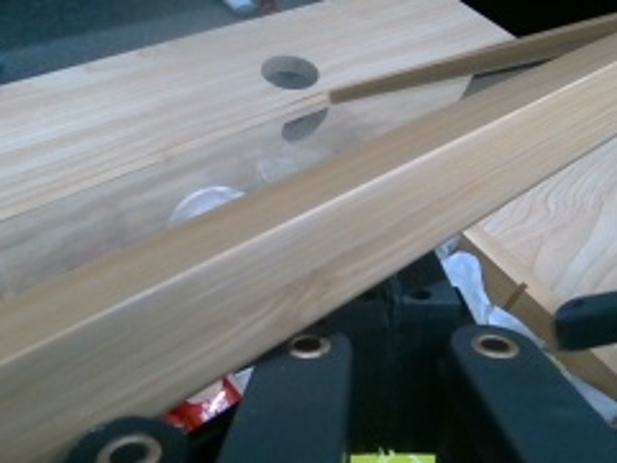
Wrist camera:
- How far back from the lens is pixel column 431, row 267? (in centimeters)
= 9.1
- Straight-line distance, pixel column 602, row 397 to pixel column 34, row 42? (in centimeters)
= 163.0
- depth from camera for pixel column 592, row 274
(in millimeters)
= 372
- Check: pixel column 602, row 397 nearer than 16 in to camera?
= Yes
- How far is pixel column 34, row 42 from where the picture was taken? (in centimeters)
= 148.6
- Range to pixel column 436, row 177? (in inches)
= 3.3
